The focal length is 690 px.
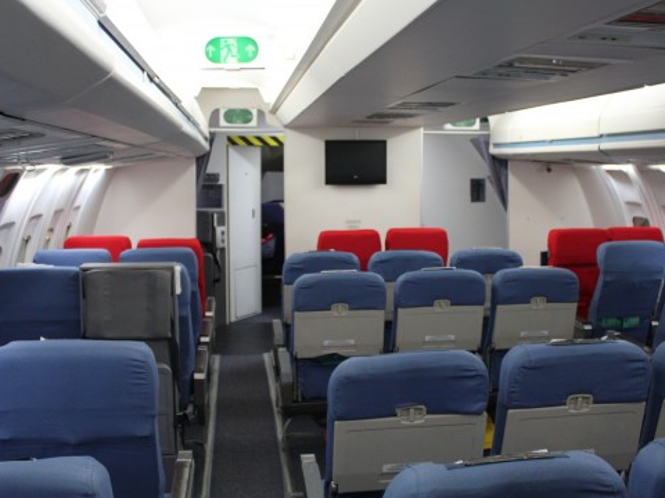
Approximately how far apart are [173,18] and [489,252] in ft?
16.5

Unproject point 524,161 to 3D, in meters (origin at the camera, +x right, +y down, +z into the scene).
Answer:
(3.16, -1.45, 11.31)

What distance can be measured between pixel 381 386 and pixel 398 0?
156cm

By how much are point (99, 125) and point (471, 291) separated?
2836 millimetres

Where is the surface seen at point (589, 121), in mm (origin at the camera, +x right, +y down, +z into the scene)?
(2701, -1347, 7206)

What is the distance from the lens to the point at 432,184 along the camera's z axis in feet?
40.4

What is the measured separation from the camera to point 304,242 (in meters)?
9.83

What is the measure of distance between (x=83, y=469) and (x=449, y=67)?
2859 mm

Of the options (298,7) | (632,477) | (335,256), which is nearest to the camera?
(632,477)

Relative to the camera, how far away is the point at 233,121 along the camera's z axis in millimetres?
10341

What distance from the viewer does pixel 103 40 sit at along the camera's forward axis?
8.08ft

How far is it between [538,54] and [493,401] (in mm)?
3348

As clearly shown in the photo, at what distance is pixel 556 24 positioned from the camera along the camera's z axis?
2.56 metres

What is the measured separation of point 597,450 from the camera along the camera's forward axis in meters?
3.26

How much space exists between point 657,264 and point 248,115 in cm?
609

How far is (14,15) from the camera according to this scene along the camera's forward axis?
4.79ft

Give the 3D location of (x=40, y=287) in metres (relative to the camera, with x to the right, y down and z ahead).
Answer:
(-1.84, 0.24, 4.38)

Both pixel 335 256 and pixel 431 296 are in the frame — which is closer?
pixel 431 296

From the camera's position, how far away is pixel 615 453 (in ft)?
10.8

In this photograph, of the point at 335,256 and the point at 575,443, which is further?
the point at 335,256

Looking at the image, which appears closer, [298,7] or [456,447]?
[456,447]

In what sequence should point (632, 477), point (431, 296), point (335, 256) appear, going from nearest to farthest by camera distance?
point (632, 477), point (431, 296), point (335, 256)

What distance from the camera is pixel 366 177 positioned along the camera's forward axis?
9728 millimetres
